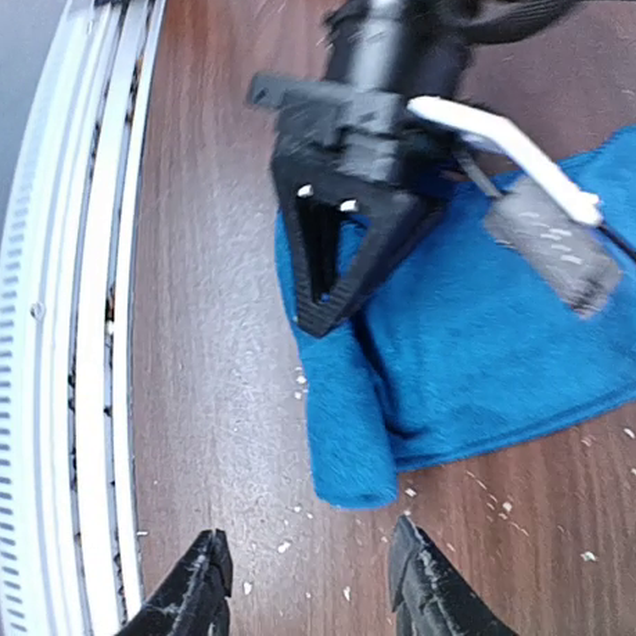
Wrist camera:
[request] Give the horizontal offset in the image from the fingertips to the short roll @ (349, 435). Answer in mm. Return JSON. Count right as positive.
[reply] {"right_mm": 17}
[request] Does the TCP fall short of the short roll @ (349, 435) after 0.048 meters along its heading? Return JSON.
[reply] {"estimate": true}
